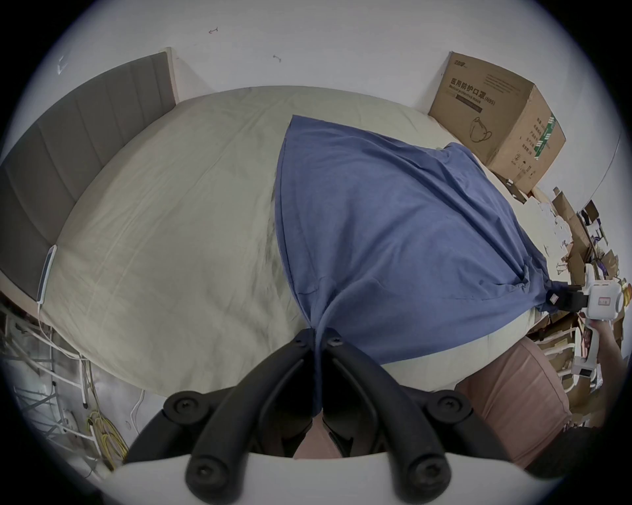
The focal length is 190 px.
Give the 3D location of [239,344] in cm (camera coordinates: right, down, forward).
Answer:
(-7.1, 8.5, 15.2)

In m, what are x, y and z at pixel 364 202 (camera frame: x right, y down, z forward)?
(0.065, -0.069, 0.241)

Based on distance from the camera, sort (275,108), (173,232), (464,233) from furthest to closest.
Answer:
(275,108), (464,233), (173,232)

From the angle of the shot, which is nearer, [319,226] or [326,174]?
[319,226]

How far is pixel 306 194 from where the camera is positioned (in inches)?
9.60

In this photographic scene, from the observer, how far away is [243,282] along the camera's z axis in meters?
0.184

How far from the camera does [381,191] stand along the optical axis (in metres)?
0.256

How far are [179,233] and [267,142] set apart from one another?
0.251 m

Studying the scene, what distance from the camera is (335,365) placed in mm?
72

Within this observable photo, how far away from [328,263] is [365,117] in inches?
21.82

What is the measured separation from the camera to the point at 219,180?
0.262 metres

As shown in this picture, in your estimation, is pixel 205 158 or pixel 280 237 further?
pixel 205 158

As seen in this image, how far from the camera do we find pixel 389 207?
24.0cm

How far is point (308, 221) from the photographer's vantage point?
21.8 centimetres

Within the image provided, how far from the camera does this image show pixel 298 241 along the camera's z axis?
202 mm

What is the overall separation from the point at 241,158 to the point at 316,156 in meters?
0.137

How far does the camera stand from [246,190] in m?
0.253

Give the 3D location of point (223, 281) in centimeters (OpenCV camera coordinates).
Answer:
(-9.8, 3.0, 18.1)

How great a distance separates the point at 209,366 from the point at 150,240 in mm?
191

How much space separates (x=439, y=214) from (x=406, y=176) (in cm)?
9.0

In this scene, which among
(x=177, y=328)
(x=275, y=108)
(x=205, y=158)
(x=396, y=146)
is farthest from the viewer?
(x=275, y=108)

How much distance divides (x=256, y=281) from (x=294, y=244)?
2.20 inches

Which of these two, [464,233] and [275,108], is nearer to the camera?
[464,233]
